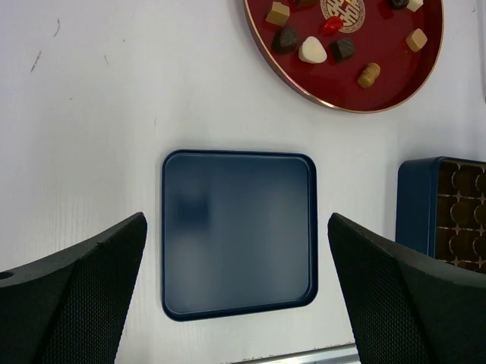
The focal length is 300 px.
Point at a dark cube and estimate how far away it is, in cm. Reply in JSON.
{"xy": [343, 49], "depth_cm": 37.6}
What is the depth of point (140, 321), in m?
0.311
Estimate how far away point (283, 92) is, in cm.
37.0
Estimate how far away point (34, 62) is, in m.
0.291
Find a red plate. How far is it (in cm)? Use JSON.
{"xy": [378, 29], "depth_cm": 41.4}
